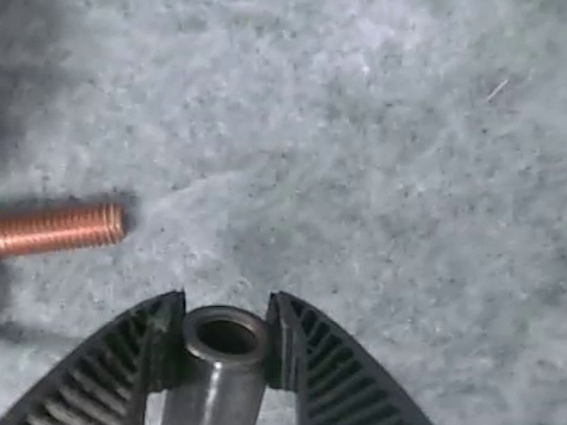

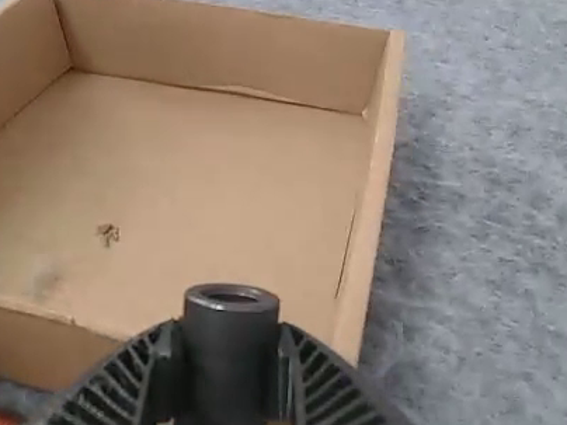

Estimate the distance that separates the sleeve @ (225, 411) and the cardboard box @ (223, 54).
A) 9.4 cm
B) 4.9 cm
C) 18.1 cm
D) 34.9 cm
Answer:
C) 18.1 cm
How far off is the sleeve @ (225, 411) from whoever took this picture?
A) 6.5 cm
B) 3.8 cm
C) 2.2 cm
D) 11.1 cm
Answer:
D) 11.1 cm
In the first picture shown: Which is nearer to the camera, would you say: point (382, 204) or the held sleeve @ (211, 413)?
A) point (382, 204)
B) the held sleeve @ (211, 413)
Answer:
B) the held sleeve @ (211, 413)
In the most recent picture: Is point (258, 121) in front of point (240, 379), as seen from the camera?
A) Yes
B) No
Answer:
B) No
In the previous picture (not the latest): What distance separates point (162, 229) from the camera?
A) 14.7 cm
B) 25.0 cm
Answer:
A) 14.7 cm
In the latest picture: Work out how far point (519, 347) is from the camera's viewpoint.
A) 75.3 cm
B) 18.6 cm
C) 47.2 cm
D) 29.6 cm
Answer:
B) 18.6 cm
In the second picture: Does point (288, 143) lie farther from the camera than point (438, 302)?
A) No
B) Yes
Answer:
B) Yes
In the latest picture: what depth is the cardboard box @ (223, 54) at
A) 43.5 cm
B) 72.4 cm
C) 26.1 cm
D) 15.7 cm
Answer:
C) 26.1 cm
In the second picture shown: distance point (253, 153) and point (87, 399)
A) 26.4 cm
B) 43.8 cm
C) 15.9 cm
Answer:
C) 15.9 cm
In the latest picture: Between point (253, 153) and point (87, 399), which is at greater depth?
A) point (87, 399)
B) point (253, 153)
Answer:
B) point (253, 153)
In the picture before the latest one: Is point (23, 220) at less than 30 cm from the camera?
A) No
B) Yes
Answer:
B) Yes
